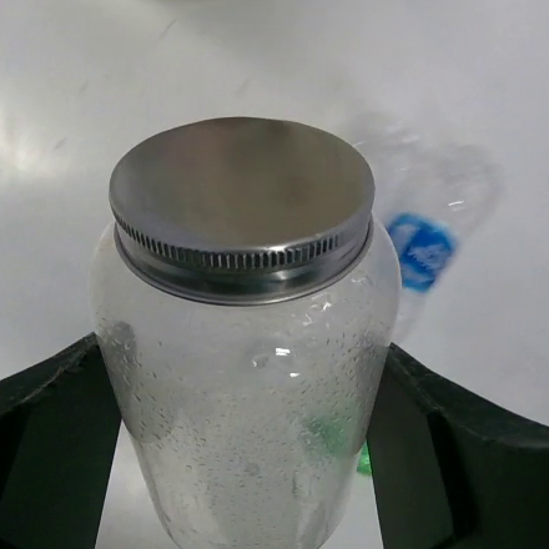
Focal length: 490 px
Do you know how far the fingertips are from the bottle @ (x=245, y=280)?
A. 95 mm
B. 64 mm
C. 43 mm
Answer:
B
